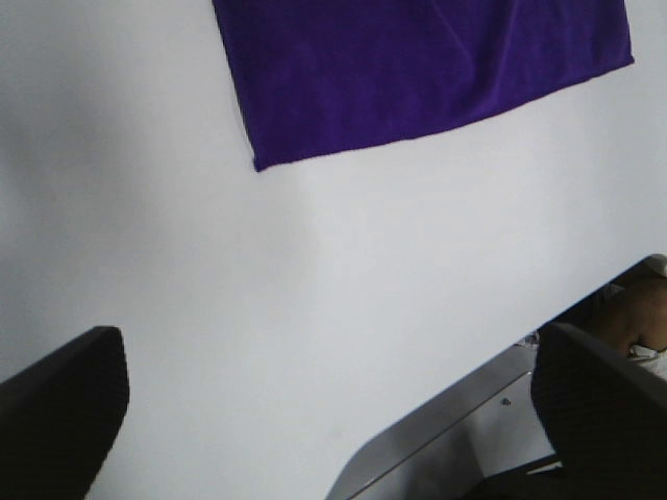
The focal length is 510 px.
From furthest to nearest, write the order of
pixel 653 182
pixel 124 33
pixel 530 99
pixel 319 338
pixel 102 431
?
1. pixel 653 182
2. pixel 530 99
3. pixel 319 338
4. pixel 124 33
5. pixel 102 431

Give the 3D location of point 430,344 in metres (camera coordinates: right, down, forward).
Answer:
(0.067, 0.079, 0.349)

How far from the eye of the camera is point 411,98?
1.059 ft

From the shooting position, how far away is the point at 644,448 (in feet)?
0.28

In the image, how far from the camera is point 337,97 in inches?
11.67

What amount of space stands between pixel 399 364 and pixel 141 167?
0.658ft

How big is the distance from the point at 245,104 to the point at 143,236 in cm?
8.6

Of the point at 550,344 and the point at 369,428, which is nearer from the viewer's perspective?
the point at 550,344

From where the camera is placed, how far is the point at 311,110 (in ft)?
0.95

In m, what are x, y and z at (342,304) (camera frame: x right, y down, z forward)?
(0.007, 0.047, 0.312)

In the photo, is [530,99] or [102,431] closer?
[102,431]

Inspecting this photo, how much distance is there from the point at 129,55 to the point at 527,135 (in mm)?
277

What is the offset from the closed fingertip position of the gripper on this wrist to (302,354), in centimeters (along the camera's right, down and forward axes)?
(-1.7, 4.3, 17.9)

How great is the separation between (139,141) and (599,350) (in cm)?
21.7

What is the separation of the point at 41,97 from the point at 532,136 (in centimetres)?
31.8

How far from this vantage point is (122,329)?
0.25 metres

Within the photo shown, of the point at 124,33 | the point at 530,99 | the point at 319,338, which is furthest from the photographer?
the point at 530,99

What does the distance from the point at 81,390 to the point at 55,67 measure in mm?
182

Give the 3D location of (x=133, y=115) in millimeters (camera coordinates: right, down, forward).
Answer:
(-94, -54, 247)

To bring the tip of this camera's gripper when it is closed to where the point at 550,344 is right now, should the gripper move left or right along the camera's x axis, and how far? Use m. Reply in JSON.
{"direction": "right", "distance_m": 0.048}

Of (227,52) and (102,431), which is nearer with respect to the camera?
(102,431)

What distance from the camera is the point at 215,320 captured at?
0.27 meters

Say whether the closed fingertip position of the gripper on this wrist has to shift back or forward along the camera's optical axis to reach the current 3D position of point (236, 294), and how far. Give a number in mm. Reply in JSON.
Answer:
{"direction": "forward", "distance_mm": 157}

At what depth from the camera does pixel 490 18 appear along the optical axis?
35.3cm

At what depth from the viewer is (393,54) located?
31.4cm

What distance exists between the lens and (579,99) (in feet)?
1.34

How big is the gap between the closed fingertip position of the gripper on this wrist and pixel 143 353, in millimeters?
166
